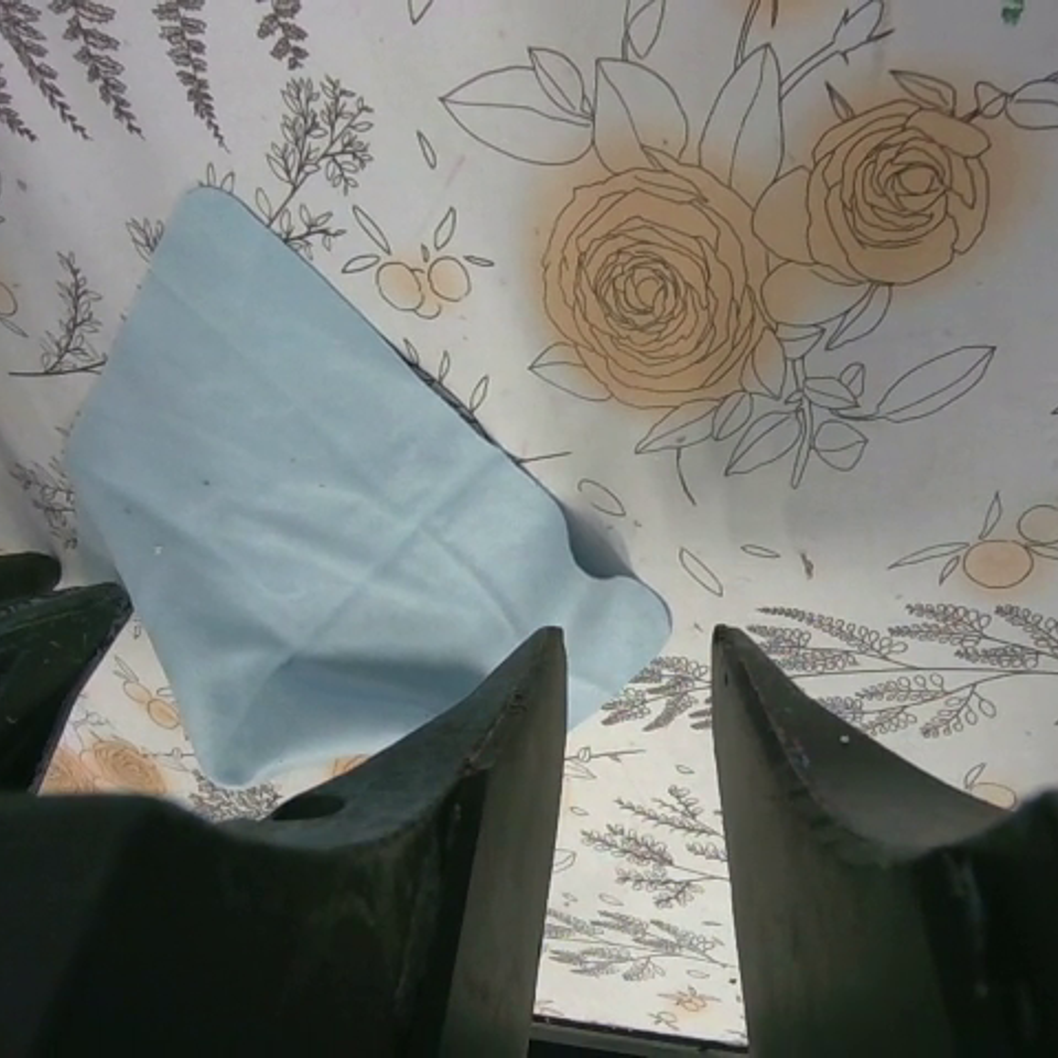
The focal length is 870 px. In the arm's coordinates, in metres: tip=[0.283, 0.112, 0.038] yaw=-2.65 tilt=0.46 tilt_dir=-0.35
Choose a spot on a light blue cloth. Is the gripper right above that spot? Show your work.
Light blue cloth: at (333, 556)
Spot straight below the gripper: (681, 561)
Offset right in the picture ~ -0.084 m
Offset up in the picture ~ -0.013 m
Picture right, in the arm's axes = (cos(yaw), sin(yaw)) = (cos(-2.65), sin(-2.65)) = (-0.882, -0.472)
Picture up, in the arm's axes = (-sin(yaw), cos(yaw)) = (0.472, -0.882)
Move = offset right * picture right + offset up * picture up = -0.084 * (-0.882, -0.472) + (-0.013) * (0.472, -0.882) = (0.068, 0.051) m
Target = tip + move = (0.283, 0.112) + (0.068, 0.051) = (0.351, 0.163) m
Distance to move = sqrt(0.068**2 + 0.051**2) = 0.085 m
Lined up (within 0.02 m)? 0.085 >= 0.02, so no
